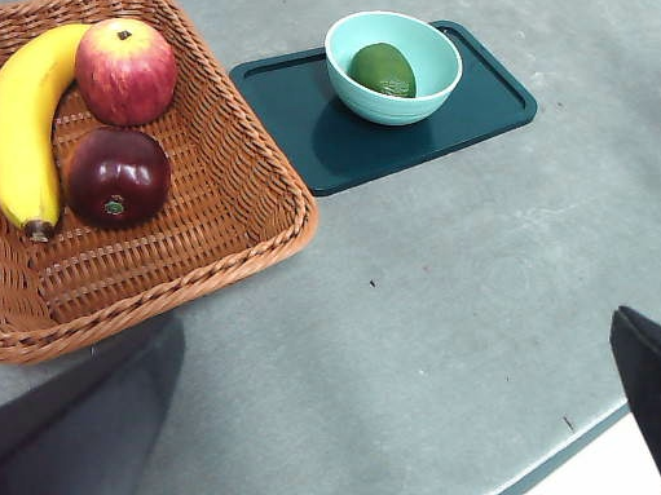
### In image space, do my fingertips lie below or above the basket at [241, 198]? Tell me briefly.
In the frame, the fingertips are below the basket at [241, 198].

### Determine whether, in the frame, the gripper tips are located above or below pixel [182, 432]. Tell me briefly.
The gripper tips appear above pixel [182, 432] in the frame.

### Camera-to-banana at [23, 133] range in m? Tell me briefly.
Roughly 0.387 m from the viewpoint.

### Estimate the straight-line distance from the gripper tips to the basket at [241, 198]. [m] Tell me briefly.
About 0.319 m from the basket at [241, 198].

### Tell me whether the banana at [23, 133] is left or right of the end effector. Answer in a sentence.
For the banana at [23, 133], it's left.

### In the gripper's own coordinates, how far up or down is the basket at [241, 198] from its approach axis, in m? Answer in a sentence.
You'd move 0.085 m down.

